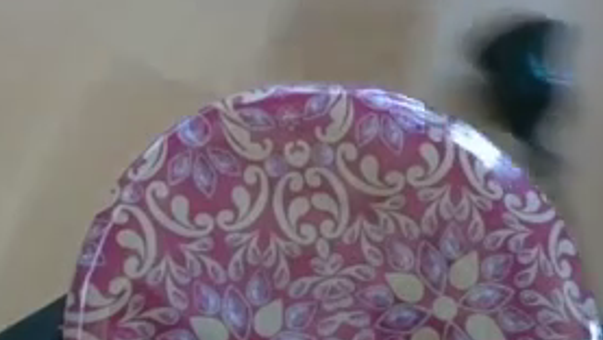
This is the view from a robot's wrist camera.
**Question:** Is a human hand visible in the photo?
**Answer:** No, a human hand is not visible in the photo.

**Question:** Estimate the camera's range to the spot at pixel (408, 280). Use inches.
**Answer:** Approximately 3.2 inches.

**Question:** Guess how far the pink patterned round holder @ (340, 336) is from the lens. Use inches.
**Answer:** That's 3.1 inches.

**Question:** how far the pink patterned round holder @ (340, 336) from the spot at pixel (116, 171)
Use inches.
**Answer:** My estimate is 5.9 inches.

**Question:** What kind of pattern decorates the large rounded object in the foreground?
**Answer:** It is decorated with a pattern of flowers, leaves and curling scrolls.

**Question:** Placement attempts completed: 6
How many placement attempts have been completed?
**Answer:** A total of 6 placement attempts have been completed.

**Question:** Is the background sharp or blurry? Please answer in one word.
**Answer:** Blurry

